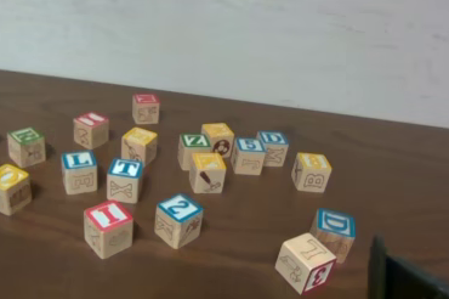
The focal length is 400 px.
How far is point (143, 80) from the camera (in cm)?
62.5
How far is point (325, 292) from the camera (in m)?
0.309
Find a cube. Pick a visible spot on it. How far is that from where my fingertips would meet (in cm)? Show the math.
Where the fingertips would meet: pixel (166, 297), depth ≈ 9.5 cm
Cube: pixel (307, 259), depth ≈ 29.7 cm
Forward = object depth - fingertip depth = 29.7 - 9.5 = 20.2 cm
Right of the fingertips ≈ 10.6 cm
Down from the fingertips ≈ 4.6 cm
Distance = sqrt(forward^2 + right^2 + down^2) = sqrt(20.2^2 + 10.6^2 + 4.6^2) = 23.3 cm
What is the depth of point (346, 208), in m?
0.405
